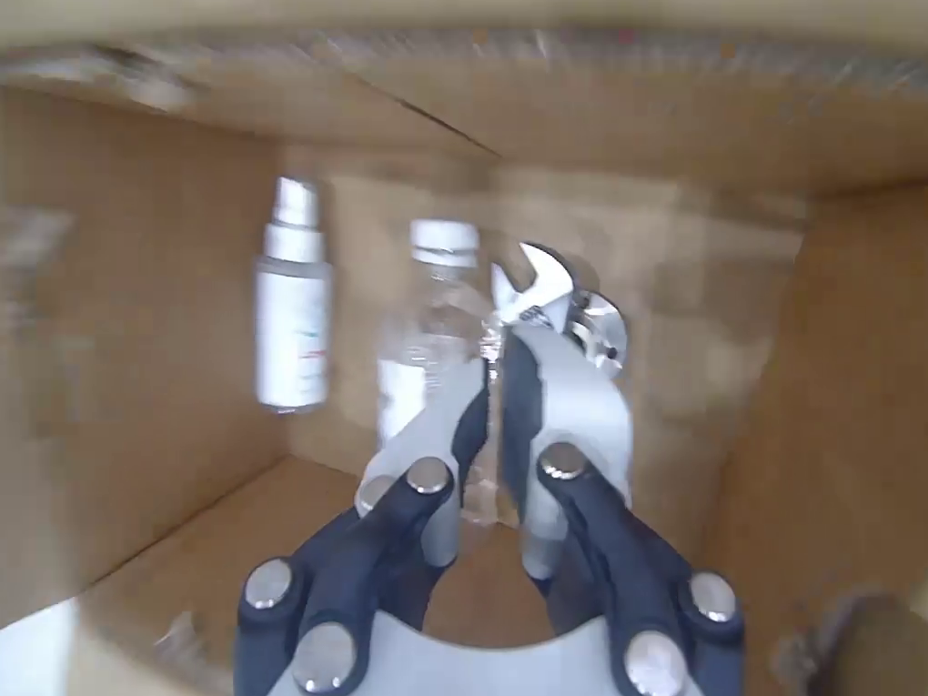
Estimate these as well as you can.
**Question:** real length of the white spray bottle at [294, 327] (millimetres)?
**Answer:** roughly 139 millimetres

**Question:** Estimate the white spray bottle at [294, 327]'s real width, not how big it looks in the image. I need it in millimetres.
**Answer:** roughly 42 millimetres

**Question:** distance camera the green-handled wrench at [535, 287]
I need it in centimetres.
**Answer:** roughly 21.6 centimetres

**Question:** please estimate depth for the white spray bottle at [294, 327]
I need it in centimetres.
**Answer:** roughly 25.5 centimetres

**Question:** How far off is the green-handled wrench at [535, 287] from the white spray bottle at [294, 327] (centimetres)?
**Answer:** roughly 14.4 centimetres

